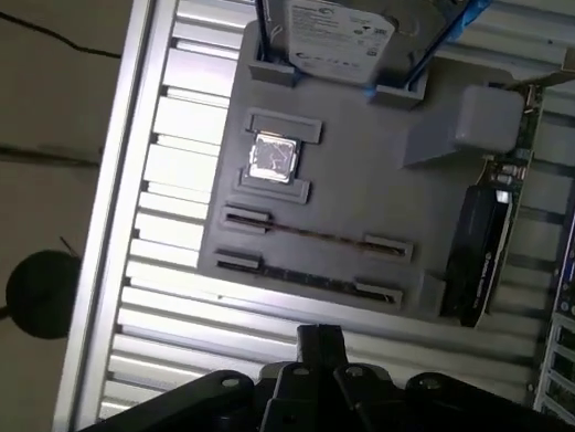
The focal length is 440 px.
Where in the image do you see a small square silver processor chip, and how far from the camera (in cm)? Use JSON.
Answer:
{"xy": [273, 157], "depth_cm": 33.2}

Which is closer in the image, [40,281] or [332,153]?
[332,153]

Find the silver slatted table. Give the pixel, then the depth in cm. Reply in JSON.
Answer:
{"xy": [162, 304], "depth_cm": 35.7}

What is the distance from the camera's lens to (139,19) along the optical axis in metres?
0.346

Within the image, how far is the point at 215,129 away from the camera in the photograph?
35.0 centimetres

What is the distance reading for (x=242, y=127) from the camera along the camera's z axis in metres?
0.340

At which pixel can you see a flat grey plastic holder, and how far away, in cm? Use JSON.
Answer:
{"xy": [371, 182], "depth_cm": 34.3}

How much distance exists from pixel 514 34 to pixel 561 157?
0.105m

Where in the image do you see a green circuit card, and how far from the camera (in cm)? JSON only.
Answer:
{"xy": [508, 172], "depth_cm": 27.7}

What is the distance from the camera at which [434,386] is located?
0.376 ft

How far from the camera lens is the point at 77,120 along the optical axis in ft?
3.788

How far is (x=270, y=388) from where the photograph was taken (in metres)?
0.121

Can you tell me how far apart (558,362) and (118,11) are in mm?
1236

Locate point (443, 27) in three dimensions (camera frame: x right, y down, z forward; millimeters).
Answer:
(80, -97, 222)

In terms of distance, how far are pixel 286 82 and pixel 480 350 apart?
0.869 feet

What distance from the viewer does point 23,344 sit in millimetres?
1180

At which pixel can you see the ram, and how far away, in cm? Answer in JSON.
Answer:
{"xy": [316, 234], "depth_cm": 34.3}

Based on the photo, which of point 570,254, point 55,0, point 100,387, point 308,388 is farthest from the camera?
point 55,0

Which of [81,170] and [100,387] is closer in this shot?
[100,387]

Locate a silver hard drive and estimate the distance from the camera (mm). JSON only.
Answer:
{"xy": [365, 21], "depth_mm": 232}

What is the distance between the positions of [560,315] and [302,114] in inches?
9.81

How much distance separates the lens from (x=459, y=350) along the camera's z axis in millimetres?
356

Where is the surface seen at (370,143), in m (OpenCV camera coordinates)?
(0.065, -0.057, 0.342)
